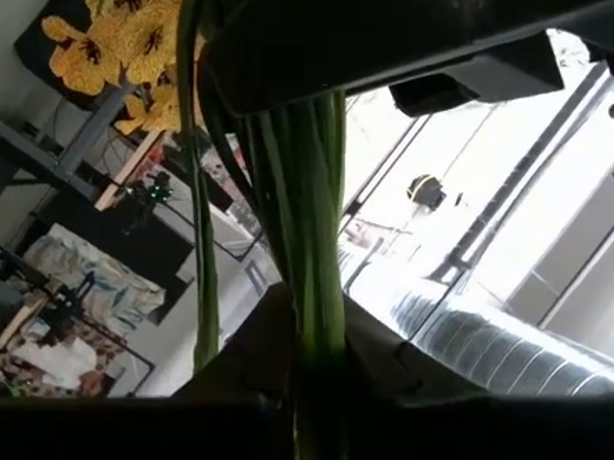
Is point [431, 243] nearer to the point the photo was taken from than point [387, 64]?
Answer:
No
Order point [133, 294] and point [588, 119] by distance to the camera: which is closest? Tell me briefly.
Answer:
Point [588, 119], by the look of it.
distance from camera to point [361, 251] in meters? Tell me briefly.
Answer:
3.58 m from the camera.
